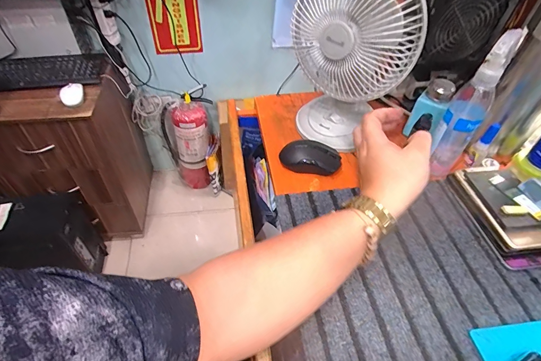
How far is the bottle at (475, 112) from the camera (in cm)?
45.4
